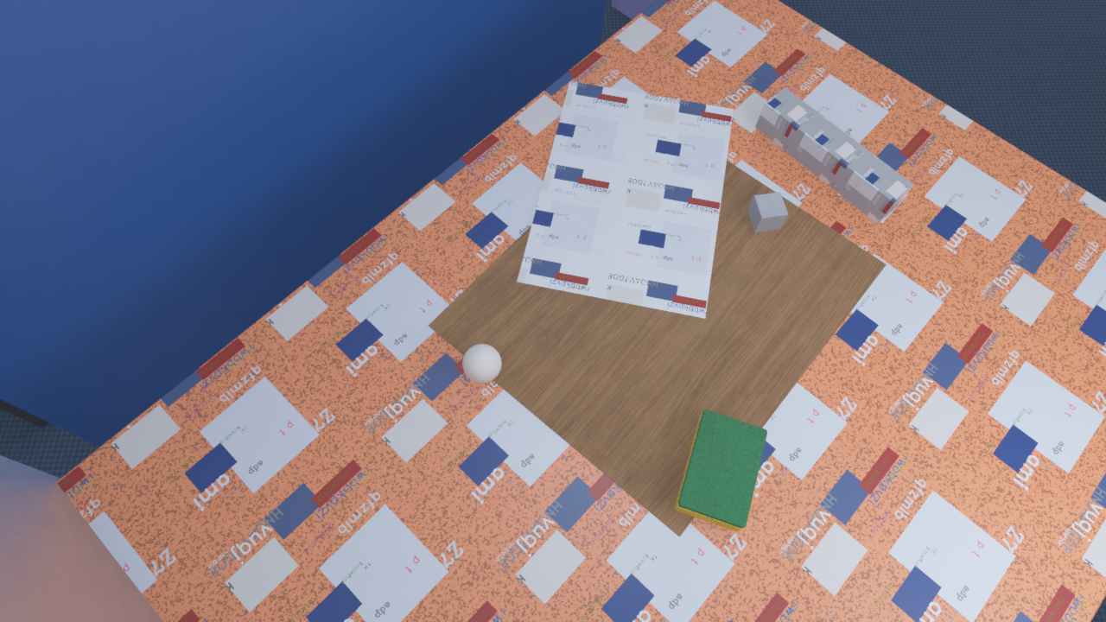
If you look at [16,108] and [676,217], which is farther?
[676,217]

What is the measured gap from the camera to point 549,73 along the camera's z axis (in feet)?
4.257

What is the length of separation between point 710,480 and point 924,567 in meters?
0.215

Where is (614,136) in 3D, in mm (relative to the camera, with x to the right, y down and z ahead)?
(76, -215, 903)

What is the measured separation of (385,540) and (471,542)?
3.19 inches

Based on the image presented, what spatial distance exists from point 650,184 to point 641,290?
143 mm

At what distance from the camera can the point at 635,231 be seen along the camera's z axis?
0.844 m

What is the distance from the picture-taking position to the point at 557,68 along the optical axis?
130.9 centimetres

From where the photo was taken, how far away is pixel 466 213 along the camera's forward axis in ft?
2.799

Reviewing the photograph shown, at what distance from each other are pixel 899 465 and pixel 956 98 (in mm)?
1731

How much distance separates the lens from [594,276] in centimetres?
81.8

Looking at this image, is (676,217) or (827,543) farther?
(676,217)

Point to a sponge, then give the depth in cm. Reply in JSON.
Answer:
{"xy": [721, 471], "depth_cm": 70.0}

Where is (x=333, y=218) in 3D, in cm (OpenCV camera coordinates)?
(-32.7, -13.9, 109.7)

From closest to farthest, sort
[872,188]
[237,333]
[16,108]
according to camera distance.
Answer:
[16,108] < [872,188] < [237,333]

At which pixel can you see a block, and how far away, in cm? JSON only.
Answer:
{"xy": [767, 212], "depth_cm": 82.1}

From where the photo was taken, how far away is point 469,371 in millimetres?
736

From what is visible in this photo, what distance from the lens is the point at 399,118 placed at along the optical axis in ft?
3.483

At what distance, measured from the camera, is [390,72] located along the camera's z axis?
38.70 inches
